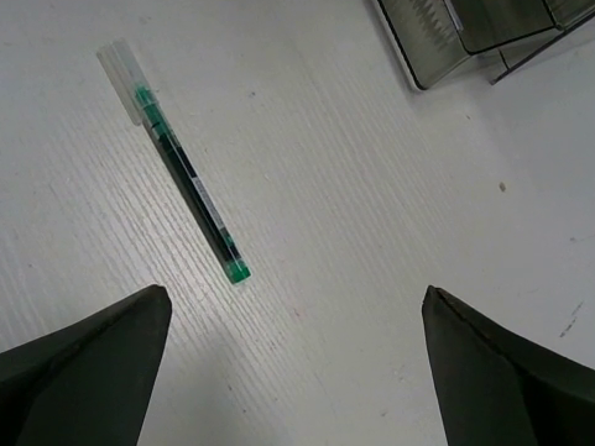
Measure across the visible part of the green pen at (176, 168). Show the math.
Physical size ≈ 14.3 cm
Endpoints: (109, 44), (238, 282)
Apparent size = √((238 − 109)² + (282 − 44)²) = 271 px
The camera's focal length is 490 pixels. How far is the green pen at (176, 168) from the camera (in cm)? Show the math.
Distance = focal length × physical size / apparent size = 490 × 14.3 / 271 = 25.9 cm
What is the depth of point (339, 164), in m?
0.296
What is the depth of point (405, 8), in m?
0.309
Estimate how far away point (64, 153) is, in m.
0.236
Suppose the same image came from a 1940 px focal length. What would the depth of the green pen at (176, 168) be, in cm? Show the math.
Distance = focal length × physical size / apparent size = 1940 × 14.3 / 271 = 102.4 cm
